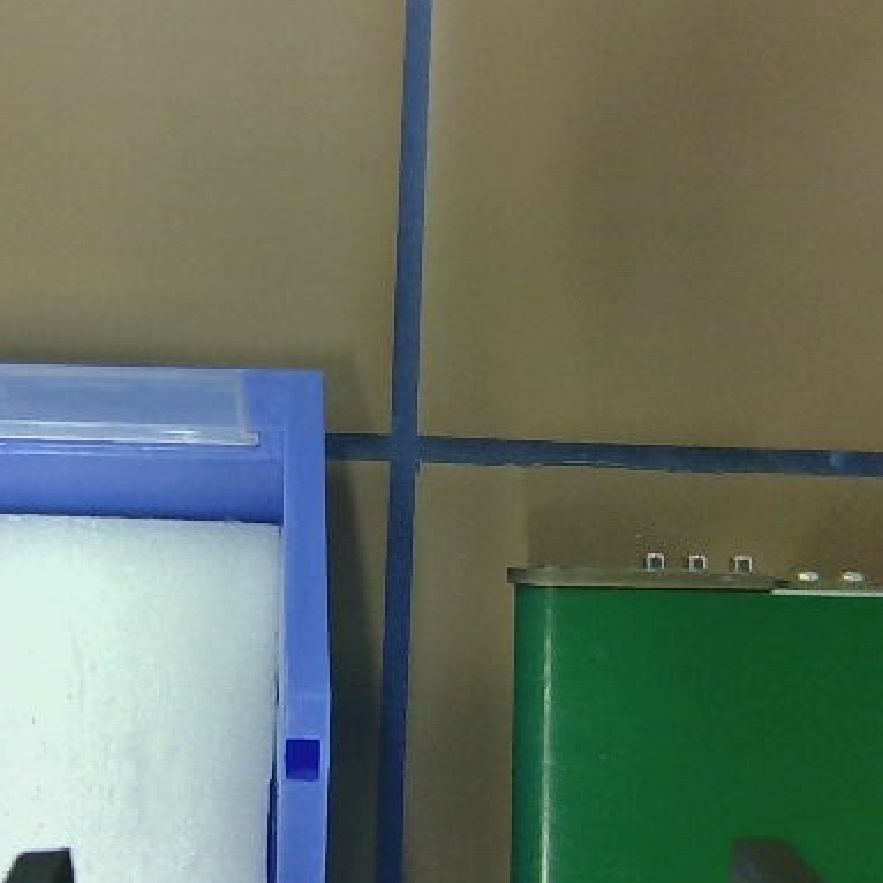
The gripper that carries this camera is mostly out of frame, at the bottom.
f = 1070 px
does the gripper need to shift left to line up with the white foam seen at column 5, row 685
Yes.

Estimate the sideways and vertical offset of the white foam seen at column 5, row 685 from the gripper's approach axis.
11.9 cm to the left; 3.4 cm down.

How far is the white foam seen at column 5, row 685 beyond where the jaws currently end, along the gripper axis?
About 20.5 cm.

